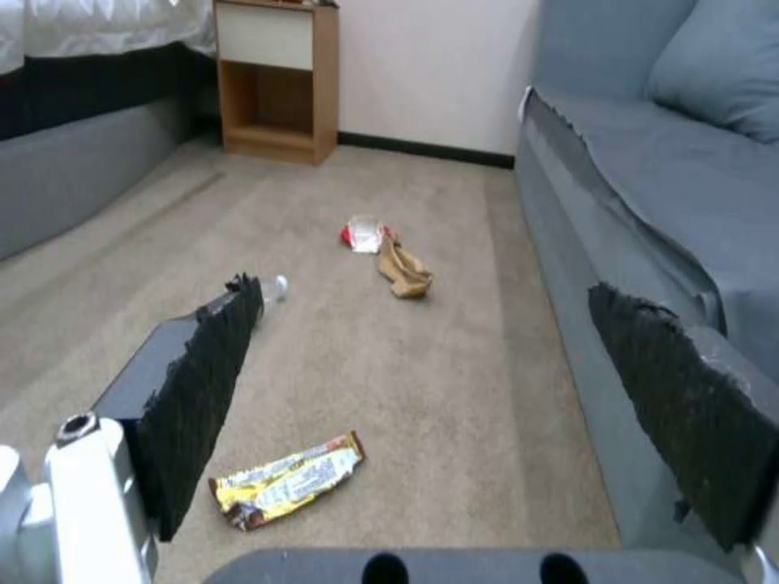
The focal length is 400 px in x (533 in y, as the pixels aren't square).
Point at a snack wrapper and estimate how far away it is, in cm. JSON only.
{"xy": [264, 493], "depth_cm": 51.1}
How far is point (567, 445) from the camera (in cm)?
62.6
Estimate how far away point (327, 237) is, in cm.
110.6
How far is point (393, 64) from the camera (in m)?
1.710
